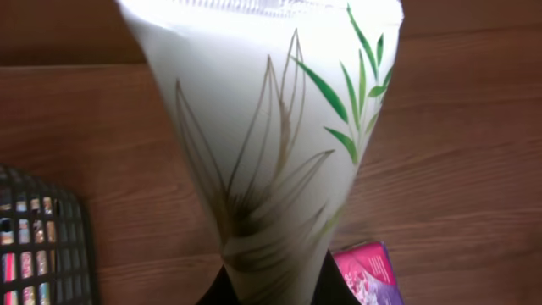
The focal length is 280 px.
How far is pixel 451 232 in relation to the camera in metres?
0.481

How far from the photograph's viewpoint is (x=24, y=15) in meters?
0.444

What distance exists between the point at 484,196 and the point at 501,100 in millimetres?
212

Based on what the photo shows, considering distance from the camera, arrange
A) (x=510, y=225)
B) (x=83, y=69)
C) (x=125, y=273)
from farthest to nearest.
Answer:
1. (x=83, y=69)
2. (x=510, y=225)
3. (x=125, y=273)

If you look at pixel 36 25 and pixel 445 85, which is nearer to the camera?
pixel 36 25

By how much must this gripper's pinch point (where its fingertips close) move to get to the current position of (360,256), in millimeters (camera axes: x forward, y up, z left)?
(318, -122, -135)

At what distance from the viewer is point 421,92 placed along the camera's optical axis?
0.555 metres

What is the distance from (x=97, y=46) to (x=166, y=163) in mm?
264

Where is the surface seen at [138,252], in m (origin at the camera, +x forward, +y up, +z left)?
(0.454, -0.164, 0.221)

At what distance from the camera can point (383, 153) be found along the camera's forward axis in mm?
516

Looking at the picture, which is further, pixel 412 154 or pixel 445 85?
pixel 445 85

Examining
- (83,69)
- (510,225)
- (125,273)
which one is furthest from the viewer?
(83,69)

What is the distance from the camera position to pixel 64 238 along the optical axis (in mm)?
383

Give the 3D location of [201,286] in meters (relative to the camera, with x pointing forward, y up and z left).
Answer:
(0.443, -0.216, 0.113)

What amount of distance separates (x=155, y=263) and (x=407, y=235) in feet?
1.416

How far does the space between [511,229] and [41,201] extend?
0.746 metres

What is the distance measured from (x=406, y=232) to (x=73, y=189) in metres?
0.589

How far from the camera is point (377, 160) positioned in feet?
1.680

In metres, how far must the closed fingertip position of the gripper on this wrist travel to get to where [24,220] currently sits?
0.367

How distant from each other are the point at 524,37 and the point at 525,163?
294mm

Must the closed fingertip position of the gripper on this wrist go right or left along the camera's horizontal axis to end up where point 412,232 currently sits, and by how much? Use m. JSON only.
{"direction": "right", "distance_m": 0.247}

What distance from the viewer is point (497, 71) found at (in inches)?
22.64

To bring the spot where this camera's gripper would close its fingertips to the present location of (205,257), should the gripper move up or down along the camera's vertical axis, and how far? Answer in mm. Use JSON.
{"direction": "down", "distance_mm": 140}

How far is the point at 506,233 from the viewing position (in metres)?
0.484

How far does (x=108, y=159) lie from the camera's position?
19.46 inches

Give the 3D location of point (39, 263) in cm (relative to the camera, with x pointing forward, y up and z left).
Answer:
(32.1, -13.0, 27.3)

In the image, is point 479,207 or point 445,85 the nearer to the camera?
point 479,207
